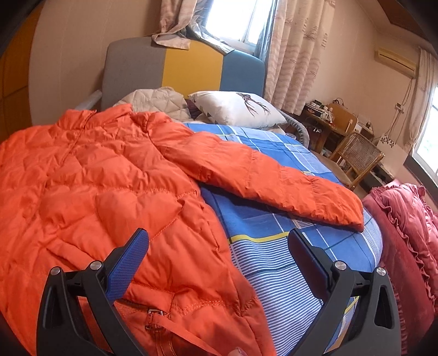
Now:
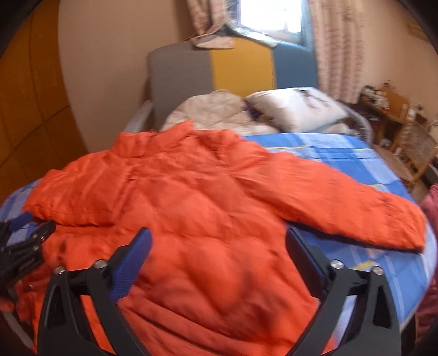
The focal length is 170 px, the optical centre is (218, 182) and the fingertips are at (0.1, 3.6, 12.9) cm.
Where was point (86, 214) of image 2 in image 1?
[24, 171]
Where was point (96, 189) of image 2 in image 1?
[37, 151]
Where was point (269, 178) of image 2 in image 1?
[187, 147]
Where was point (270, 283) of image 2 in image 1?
[173, 224]
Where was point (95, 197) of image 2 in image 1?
[34, 157]
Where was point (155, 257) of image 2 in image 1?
[73, 200]
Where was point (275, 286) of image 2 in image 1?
[178, 228]
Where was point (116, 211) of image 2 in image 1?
[49, 167]
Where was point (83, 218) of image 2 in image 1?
[20, 174]
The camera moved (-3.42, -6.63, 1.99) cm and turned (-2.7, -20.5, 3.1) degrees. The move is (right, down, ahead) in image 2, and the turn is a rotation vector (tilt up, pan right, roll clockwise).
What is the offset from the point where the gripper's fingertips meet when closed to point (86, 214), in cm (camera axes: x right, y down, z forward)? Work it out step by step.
In image 1: (24, 171)
Lens distortion: too large to triangulate
Depth by eye ~ 22.2 cm
Right of the camera ~ -22.6 cm
Down from the camera ~ 5.5 cm
From the fingertips = (right, down, depth) - fingertips = (-22.6, 5.5, 22.2) - (0.1, 3.6, 12.9) = (-22.7, 1.9, 9.3) cm
Between the fingers? no
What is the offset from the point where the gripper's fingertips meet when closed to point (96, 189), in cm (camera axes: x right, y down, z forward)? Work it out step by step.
In image 1: (37, 151)
Lens distortion: too large to triangulate
Depth by eye ~ 26.0 cm
Right of the camera ~ -23.1 cm
Down from the camera ~ 1.2 cm
From the fingertips = (right, down, depth) - fingertips = (-23.1, 1.2, 26.0) - (0.1, 3.6, 12.9) = (-23.2, -2.4, 13.1) cm
Between the fingers? no
